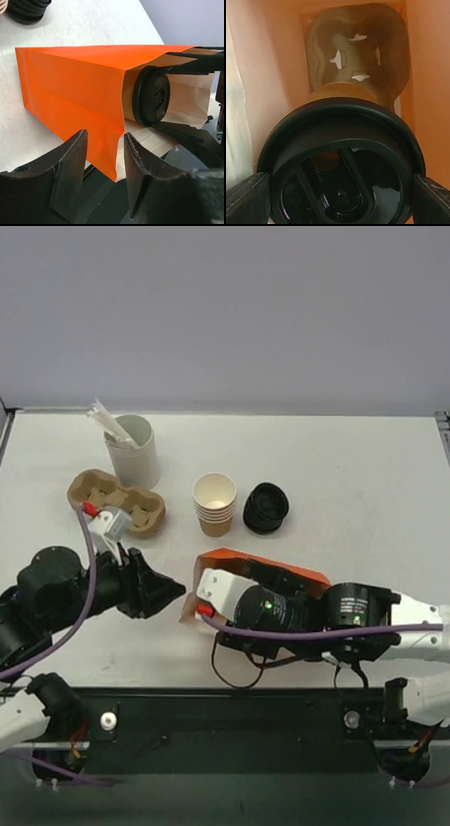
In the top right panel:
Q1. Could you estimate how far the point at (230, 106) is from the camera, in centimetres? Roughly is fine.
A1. ~15 cm

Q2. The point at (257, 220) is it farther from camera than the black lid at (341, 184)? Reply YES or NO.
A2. NO

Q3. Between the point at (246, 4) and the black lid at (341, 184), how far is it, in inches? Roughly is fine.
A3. ~5 in

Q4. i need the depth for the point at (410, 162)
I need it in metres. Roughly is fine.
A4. ~0.15 m

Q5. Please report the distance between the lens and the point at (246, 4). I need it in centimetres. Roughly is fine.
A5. ~18 cm

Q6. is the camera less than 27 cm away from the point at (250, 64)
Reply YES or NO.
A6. YES

